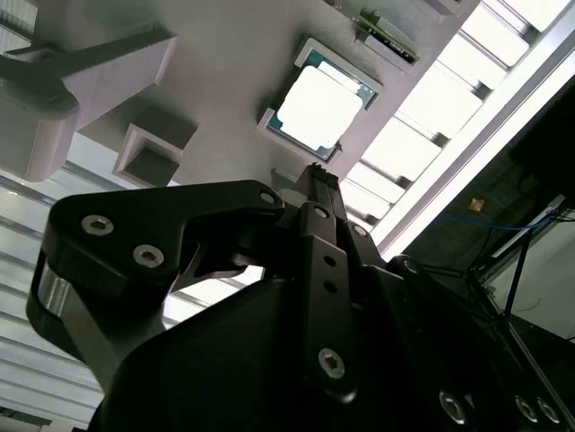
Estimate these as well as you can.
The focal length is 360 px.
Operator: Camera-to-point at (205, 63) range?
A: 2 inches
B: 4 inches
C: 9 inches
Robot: C
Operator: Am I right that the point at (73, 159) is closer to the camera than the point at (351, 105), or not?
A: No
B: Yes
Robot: A
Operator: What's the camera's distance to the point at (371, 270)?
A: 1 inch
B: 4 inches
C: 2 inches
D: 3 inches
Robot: B
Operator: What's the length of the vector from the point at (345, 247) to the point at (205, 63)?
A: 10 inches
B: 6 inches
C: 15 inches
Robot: B
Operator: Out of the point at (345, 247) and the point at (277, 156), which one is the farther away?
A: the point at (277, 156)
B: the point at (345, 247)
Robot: A
